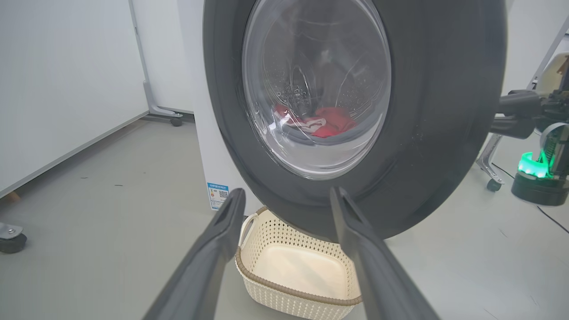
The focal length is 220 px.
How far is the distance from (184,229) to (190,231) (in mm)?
23

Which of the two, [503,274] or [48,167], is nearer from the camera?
[503,274]

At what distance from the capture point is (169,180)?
0.87m

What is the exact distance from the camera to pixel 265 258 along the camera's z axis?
0.60 meters

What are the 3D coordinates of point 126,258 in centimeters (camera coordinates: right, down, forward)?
(-42.9, 23.6, 57.3)

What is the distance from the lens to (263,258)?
0.59 meters

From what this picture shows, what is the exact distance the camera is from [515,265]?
0.66 metres

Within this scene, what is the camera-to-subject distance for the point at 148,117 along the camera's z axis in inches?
52.16

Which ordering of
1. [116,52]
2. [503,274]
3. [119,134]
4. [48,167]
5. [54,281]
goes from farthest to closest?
1. [119,134]
2. [116,52]
3. [48,167]
4. [503,274]
5. [54,281]

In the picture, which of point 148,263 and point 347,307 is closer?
point 347,307

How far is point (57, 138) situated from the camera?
75.9 cm

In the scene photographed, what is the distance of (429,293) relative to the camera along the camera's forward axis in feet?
1.84

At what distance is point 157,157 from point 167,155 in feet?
0.15

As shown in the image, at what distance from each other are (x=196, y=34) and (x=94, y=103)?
2.546 ft

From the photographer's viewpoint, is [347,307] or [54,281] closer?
[347,307]

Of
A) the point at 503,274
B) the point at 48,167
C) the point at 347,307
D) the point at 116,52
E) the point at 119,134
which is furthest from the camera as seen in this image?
the point at 119,134

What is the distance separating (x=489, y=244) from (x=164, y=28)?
1612 millimetres

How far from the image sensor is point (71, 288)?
0.49m

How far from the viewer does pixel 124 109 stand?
104.5 centimetres

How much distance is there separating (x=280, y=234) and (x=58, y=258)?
0.60 metres

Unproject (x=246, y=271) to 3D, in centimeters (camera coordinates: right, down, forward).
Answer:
(-7.4, 18.9, 40.7)

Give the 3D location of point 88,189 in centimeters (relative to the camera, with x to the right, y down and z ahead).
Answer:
(-73.4, 6.3, 77.9)

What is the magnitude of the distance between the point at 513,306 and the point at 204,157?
929mm
